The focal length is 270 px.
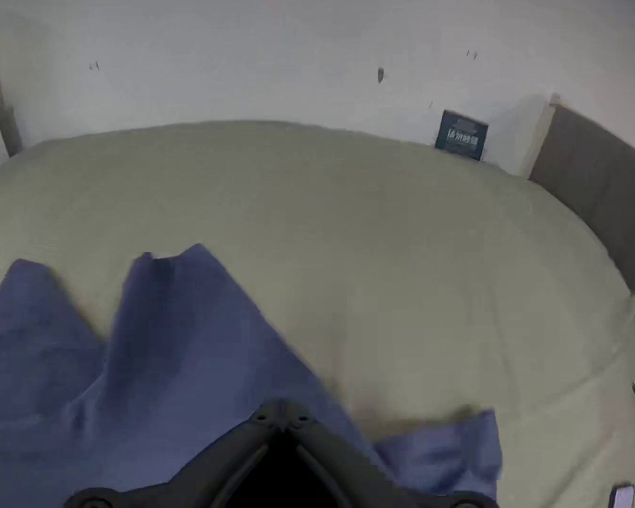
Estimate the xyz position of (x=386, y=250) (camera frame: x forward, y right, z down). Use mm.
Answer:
(314, 81, -5)

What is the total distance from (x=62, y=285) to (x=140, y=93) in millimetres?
826

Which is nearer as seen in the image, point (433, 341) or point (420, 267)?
point (433, 341)

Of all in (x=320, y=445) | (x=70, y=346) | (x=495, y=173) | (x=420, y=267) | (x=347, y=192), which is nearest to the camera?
(x=320, y=445)

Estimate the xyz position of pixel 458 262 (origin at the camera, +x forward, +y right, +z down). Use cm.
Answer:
(31.7, 18.0, 0.7)

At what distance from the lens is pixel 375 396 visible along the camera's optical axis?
0.183 meters

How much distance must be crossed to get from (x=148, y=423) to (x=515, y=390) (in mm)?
312

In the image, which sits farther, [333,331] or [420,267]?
[420,267]

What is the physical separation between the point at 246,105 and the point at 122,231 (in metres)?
0.637

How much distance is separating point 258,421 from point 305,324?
0.474 ft

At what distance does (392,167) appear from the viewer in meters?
0.532

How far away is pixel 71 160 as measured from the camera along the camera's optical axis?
1.622 feet

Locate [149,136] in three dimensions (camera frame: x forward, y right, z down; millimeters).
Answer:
(619, -458, -346)

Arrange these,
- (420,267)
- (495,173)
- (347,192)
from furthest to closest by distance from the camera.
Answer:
(495,173) > (347,192) > (420,267)

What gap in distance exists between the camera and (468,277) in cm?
29.8

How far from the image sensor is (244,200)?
0.361m

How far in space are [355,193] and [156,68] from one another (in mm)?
799

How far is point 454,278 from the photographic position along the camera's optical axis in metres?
0.292

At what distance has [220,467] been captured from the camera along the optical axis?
0.176 ft

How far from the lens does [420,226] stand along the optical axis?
36.5 cm

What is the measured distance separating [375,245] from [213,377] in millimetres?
229

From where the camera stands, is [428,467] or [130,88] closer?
[428,467]

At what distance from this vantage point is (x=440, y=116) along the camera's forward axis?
0.746 metres
